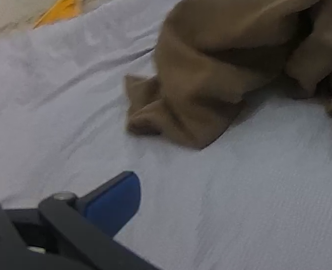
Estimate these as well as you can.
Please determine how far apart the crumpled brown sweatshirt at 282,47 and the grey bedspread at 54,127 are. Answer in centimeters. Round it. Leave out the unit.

49

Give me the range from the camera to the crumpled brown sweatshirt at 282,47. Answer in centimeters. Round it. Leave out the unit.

55

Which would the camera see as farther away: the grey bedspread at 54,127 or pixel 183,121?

grey bedspread at 54,127

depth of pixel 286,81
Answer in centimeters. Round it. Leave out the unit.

62

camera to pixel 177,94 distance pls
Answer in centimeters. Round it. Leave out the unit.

55

